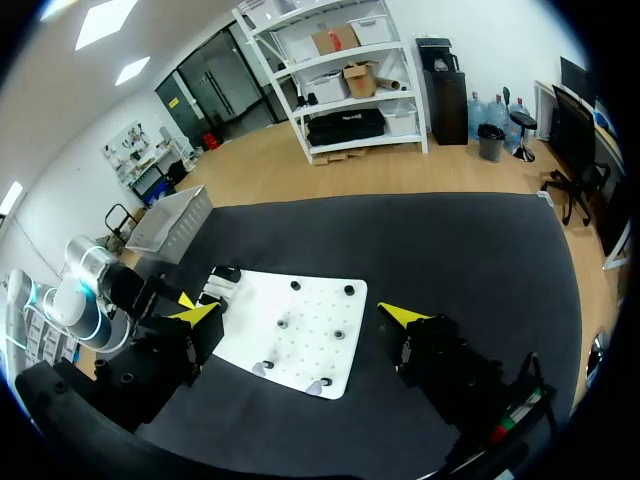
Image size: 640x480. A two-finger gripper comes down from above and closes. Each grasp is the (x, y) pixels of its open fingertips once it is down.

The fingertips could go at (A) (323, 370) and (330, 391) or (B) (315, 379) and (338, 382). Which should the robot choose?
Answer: A

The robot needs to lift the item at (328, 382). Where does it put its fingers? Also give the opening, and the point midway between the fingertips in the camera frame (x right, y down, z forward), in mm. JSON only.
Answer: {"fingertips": [[323, 369], [326, 394]], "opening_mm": 33, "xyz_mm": [21, 170, 199]}

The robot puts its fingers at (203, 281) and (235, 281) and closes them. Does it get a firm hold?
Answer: No

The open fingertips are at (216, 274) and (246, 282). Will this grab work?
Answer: Yes

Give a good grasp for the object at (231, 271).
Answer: [[225, 286], [237, 264]]

